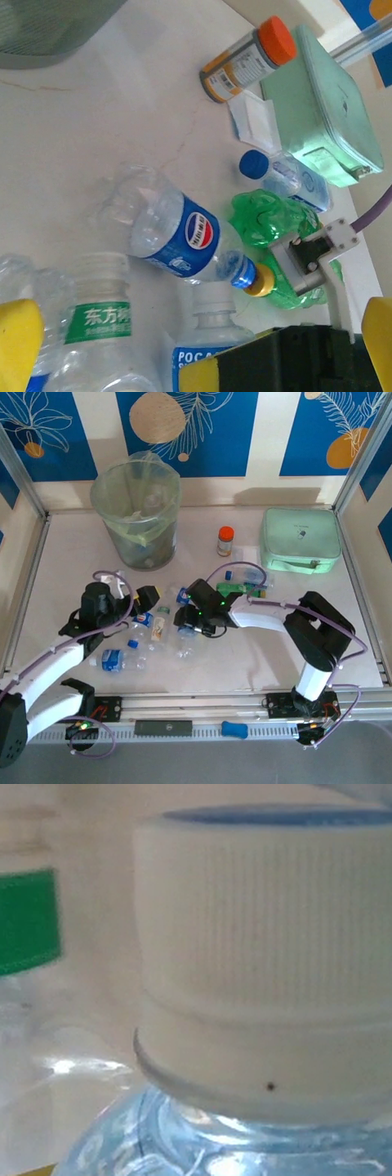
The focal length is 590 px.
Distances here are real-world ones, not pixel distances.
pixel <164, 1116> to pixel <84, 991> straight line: 8 centimeters
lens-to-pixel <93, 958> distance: 15 centimeters
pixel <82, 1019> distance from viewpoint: 15 centimeters
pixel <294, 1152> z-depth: 7 centimeters
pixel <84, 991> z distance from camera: 15 centimeters
